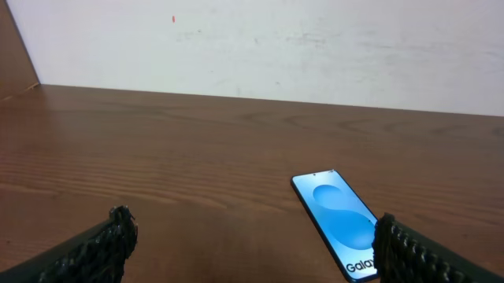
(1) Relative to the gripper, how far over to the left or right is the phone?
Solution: right by 108 mm
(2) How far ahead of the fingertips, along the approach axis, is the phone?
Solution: 162 mm
